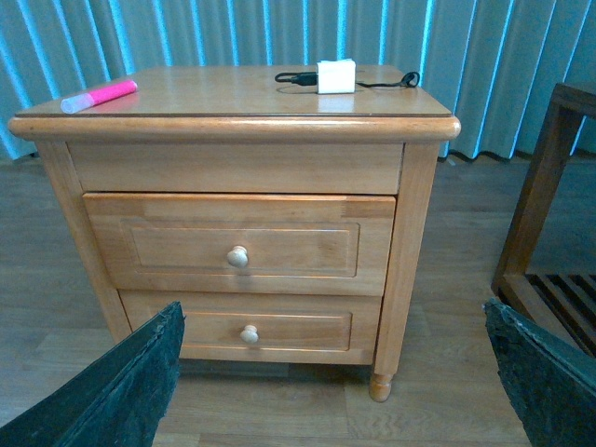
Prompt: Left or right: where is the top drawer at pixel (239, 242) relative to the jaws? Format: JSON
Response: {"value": "left"}

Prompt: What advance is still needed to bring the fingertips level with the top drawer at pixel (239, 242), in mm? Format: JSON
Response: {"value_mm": 312}

